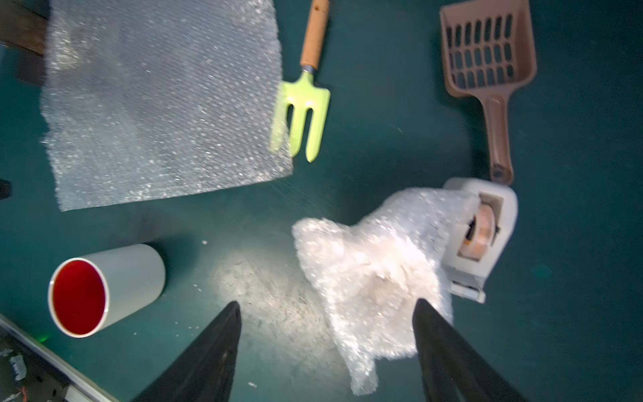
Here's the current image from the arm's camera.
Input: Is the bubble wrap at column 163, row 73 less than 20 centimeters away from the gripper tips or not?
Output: No
